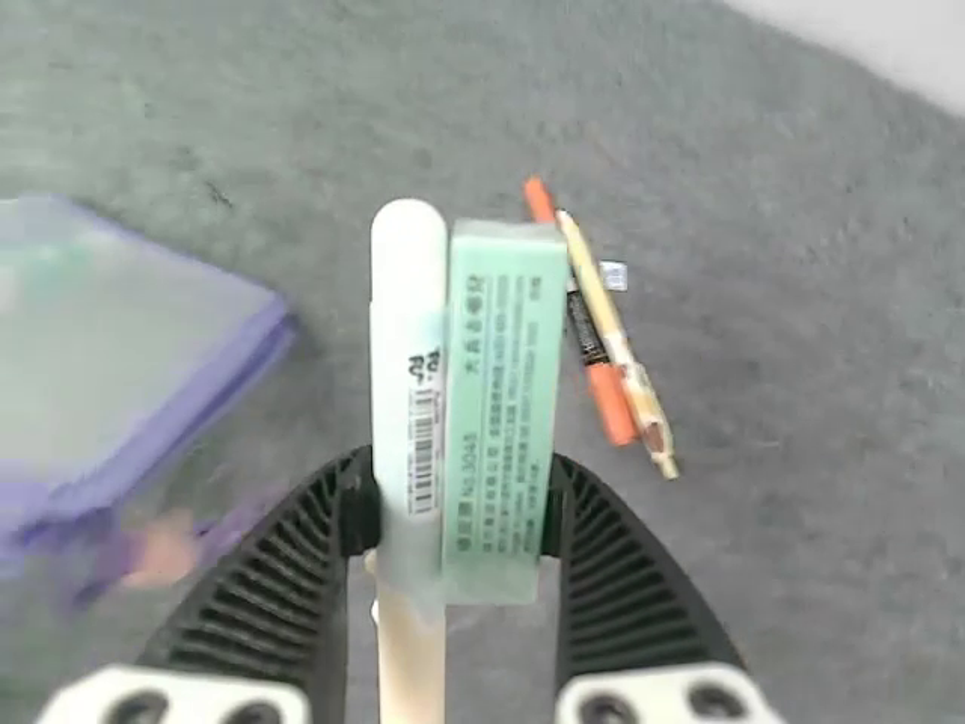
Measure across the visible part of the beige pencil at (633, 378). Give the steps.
True size: about 14.9 cm
Edge pixels: (563, 210), (674, 477)
Apparent size = sqrt((674 - 563)^2 + (477 - 210)^2) = 289 px
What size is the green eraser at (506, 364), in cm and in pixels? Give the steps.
True size: about 6.9 cm
Edge pixels: (500, 604), (510, 224)
Apparent size = sqrt((510 - 500)^2 + (604 - 224)^2) = 380 px
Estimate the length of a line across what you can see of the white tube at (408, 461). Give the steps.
True size: about 1.2 cm
Edge pixels: (374, 461), (440, 461)
Apparent size = 440 - 374 = 66 px
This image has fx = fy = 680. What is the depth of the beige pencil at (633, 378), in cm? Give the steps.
Distance from the camera = focal length * true size / apparent size = 680 * 14.9 / 289 = 35.1 cm
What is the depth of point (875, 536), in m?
0.351
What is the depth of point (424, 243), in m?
0.106
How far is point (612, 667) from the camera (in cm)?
8.3
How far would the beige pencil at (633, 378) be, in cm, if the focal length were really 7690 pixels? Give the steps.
Distance from the camera = focal length * true size / apparent size = 7690 * 14.9 / 289 = 396.5 cm
